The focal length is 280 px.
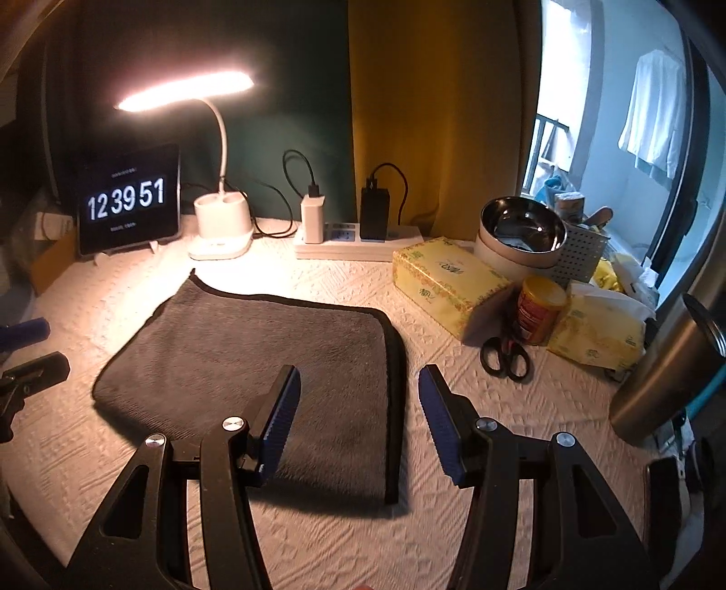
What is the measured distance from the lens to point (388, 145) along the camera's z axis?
366 millimetres

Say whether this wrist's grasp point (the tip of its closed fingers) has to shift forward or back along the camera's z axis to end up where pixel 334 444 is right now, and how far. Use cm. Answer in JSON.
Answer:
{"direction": "forward", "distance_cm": 5.1}

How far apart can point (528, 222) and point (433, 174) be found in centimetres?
15.3

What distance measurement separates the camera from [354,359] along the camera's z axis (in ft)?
0.83

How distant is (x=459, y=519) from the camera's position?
0.475 ft

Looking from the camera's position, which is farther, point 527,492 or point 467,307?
point 467,307

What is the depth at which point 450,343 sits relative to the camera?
282 millimetres

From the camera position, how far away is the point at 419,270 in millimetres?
298

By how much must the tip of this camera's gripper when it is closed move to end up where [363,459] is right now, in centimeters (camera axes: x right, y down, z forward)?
(0.1, 7.8, 4.3)

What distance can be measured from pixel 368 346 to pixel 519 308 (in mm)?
174

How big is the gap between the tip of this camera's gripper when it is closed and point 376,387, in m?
0.11

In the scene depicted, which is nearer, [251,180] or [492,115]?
[492,115]

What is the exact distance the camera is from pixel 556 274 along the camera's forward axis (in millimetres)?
332

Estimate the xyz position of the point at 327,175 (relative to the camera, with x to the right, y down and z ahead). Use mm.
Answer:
(-50, -185, 399)

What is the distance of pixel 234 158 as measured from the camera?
14.88 inches

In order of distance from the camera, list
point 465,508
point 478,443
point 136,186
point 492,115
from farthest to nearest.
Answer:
point 136,186, point 492,115, point 465,508, point 478,443

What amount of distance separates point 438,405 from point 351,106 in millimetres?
395

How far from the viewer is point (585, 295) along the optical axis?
9.16 inches

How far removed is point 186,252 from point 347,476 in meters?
0.41

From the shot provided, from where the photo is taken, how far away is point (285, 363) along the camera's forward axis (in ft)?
0.80

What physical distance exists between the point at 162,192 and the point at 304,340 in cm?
38.2

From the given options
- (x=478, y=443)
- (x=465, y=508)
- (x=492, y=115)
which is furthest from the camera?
(x=492, y=115)

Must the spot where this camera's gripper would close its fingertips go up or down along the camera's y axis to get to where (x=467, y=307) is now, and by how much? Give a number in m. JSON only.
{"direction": "up", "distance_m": 0.026}

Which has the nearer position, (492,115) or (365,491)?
(365,491)

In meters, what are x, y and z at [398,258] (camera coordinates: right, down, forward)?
(0.044, -0.044, 0.320)

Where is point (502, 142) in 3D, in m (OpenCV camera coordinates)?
(0.197, -0.213, 0.307)

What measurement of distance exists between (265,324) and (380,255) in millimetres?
191
